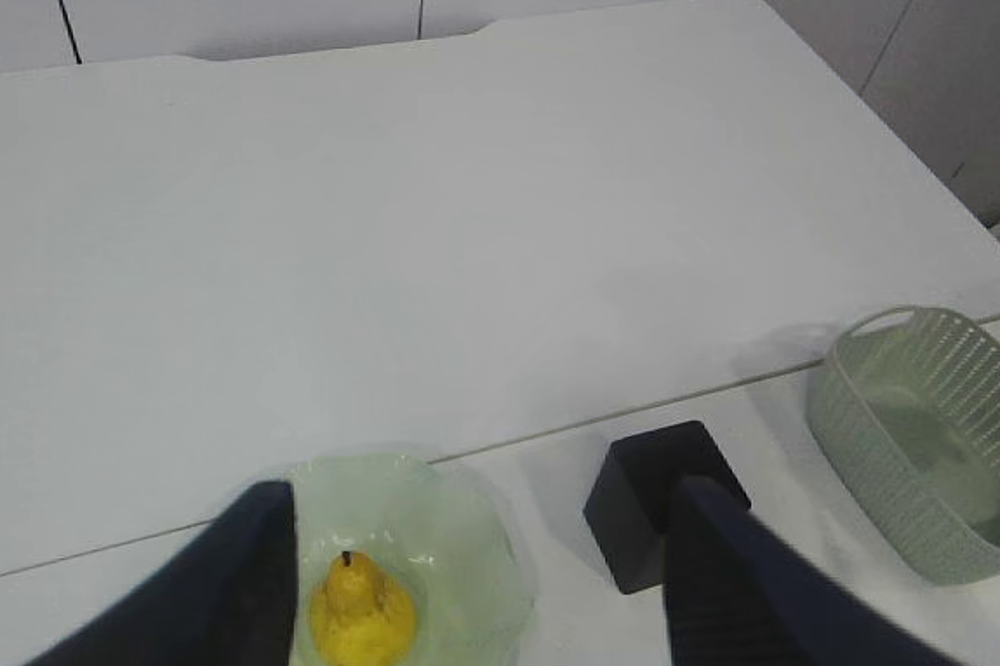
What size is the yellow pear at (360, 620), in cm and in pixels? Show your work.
Physical span ≈ 7.2 cm
Edges: (318, 584), (402, 657)
Span in pixels = √((402 − 318)² + (657 − 584)²) = 111 px
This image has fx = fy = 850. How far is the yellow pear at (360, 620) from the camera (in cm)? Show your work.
Distance = focal length × physical span ÷ span in pixels = 850 × 7.2 ÷ 111 = 55.1 cm
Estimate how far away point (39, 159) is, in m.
0.880
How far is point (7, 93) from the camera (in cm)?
94.0
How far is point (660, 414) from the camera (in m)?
0.750
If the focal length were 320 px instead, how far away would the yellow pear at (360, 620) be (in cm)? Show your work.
Distance = focal length × physical span ÷ span in pixels = 320 × 7.2 ÷ 111 = 20.8 cm
